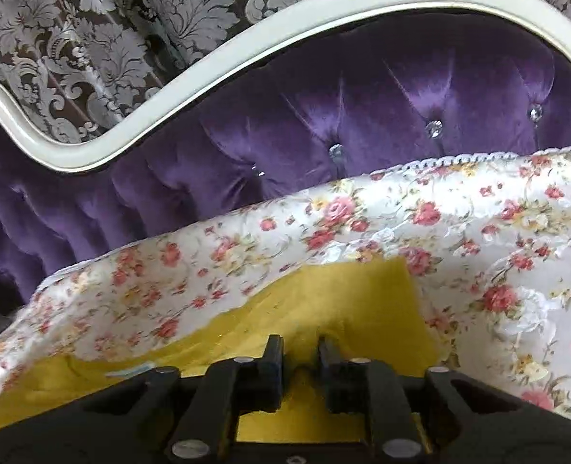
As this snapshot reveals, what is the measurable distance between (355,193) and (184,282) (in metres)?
0.176

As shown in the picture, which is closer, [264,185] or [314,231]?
[314,231]

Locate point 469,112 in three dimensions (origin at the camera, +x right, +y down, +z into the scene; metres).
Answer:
(0.161, -0.109, 0.274)

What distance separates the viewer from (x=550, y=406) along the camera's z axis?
0.113 m

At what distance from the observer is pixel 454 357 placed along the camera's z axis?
6.23 inches

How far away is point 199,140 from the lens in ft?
1.227

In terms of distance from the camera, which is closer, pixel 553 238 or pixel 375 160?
pixel 553 238

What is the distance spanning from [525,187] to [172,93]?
0.381 meters

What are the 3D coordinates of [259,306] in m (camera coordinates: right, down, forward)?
(-0.017, 0.049, 0.233)

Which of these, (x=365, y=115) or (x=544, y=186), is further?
(x=365, y=115)

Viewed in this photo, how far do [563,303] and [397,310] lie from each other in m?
0.100

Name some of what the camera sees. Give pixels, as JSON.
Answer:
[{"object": "yellow garment", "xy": [342, 302]}]

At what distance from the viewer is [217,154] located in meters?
0.372

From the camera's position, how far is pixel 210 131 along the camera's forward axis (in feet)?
1.197

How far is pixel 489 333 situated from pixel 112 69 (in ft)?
1.649

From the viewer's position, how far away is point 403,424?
2.38 inches

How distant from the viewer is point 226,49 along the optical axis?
34.8 centimetres

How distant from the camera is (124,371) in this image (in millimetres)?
246
